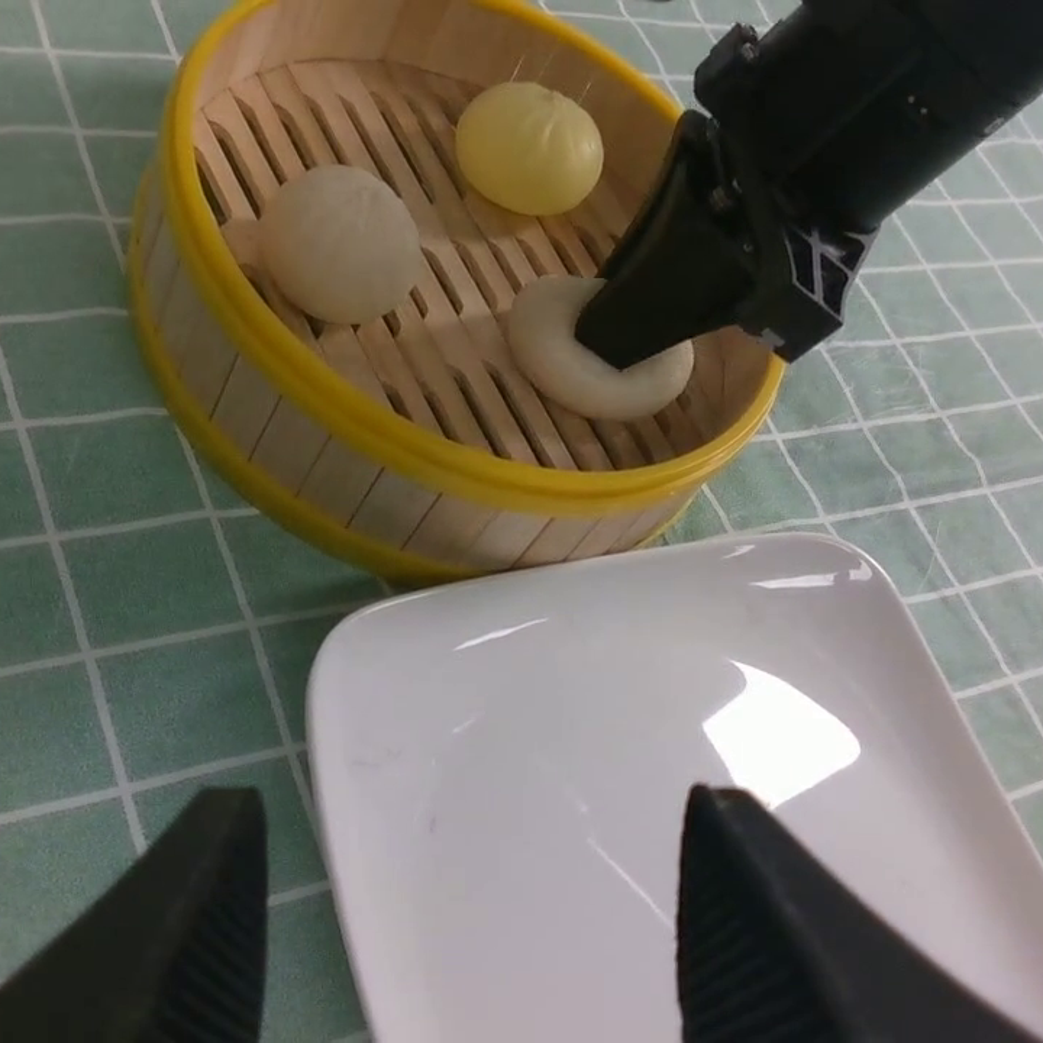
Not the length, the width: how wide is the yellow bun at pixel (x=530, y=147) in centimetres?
5
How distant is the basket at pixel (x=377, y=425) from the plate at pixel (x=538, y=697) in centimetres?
11
